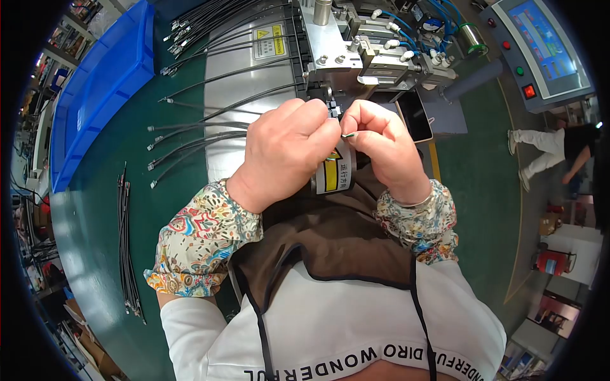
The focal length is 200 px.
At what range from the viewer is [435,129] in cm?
42.6

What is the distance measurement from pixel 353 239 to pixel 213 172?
0.733ft

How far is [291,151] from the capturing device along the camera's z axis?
0.148 meters

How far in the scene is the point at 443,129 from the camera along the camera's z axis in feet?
1.402

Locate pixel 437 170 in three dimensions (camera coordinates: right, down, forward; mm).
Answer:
(902, -106, 1183)

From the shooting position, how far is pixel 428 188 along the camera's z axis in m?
0.202

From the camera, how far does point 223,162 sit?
26.5cm

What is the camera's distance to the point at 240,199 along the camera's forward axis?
0.615ft

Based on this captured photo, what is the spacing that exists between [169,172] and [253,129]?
238mm

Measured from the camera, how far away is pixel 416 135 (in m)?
0.653

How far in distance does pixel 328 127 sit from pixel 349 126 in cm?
4.5

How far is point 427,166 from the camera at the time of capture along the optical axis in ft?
3.854

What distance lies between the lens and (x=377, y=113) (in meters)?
0.180

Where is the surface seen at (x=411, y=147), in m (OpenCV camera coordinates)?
(0.099, -0.038, 0.172)

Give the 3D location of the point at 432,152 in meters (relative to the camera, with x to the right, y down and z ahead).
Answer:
(0.864, -0.235, 1.180)

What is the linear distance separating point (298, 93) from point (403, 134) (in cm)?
16.3

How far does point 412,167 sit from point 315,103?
0.111 metres
